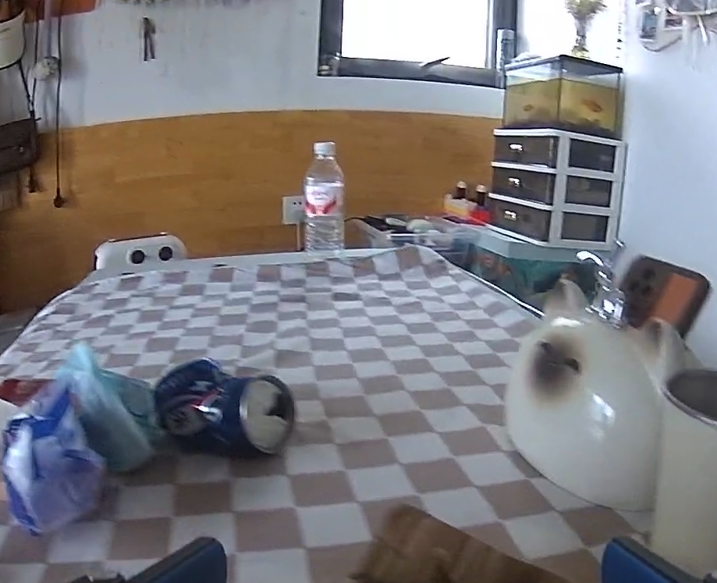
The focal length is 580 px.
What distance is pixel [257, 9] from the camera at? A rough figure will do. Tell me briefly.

About 162 cm from the camera.

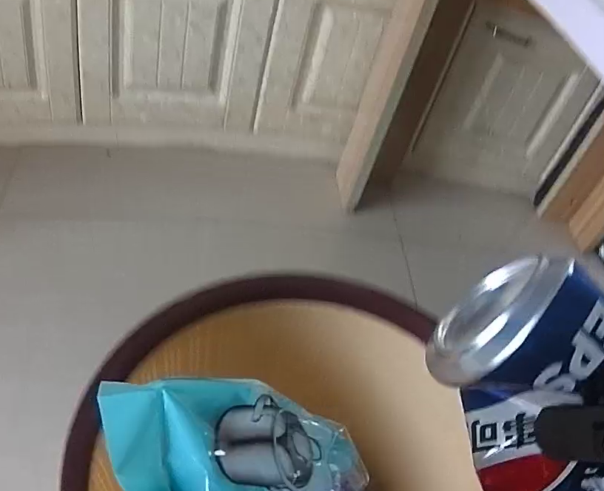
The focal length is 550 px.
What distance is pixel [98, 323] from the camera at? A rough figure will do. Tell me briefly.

About 83 cm from the camera.

